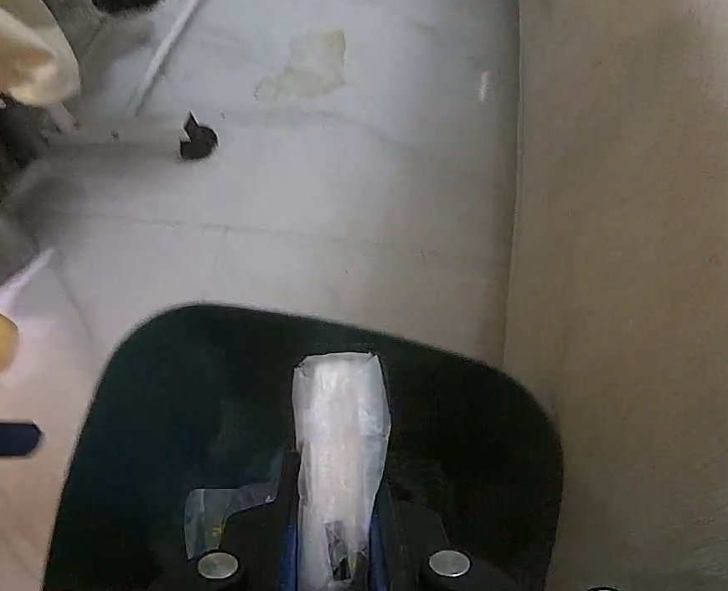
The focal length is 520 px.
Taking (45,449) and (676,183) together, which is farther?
(45,449)

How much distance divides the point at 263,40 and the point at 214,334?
0.628 metres

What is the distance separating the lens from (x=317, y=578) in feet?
0.281

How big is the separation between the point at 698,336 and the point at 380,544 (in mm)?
96

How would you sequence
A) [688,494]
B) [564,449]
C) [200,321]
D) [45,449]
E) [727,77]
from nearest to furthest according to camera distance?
[688,494]
[727,77]
[564,449]
[200,321]
[45,449]

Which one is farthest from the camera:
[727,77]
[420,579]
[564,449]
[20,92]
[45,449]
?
[45,449]

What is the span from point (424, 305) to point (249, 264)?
19.9cm

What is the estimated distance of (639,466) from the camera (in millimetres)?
122

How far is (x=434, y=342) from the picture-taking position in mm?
512

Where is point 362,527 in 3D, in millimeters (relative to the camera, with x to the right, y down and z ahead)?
(0, 44, 90)

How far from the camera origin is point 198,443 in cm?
33.2

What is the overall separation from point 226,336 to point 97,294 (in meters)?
0.407

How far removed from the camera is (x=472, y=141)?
1.977ft

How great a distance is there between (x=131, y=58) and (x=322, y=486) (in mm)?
854

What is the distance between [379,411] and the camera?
10.5cm

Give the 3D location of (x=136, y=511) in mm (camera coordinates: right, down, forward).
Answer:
(-135, 128, 266)

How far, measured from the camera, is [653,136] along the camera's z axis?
158 mm

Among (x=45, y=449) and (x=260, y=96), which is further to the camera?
(x=260, y=96)

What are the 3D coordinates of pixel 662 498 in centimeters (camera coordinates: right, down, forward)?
(7.6, 4.9, 10.7)

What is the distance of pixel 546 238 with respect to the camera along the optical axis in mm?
271

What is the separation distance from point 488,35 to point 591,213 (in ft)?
1.959

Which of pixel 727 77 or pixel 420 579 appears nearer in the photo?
pixel 420 579

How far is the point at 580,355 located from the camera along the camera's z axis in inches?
7.27
